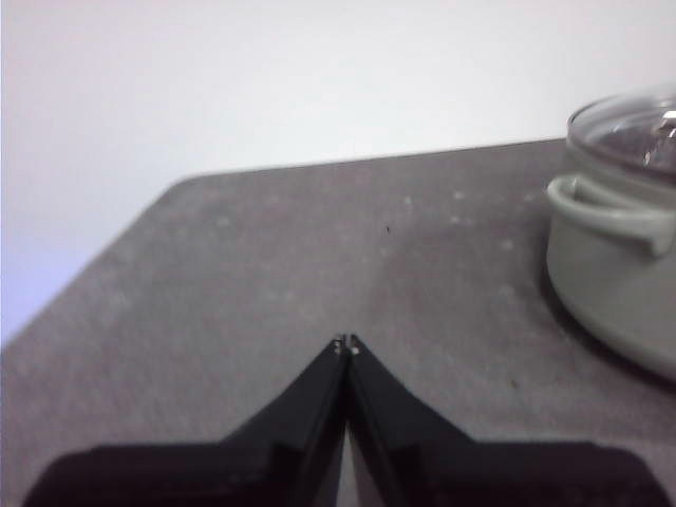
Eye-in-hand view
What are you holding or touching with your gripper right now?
Nothing, it's empty.
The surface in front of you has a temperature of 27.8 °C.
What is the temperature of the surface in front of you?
The surface is at 27.8 °C.
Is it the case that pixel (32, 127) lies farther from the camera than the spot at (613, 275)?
yes
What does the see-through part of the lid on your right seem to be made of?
It seems to be made of glass.
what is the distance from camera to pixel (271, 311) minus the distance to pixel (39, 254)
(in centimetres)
-42.9
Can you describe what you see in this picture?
A light grey pot with a see-through lid sits at the right side of a mostly bare, dark grey surface, with a pale background behind it and black gripper fingers at the bottom.
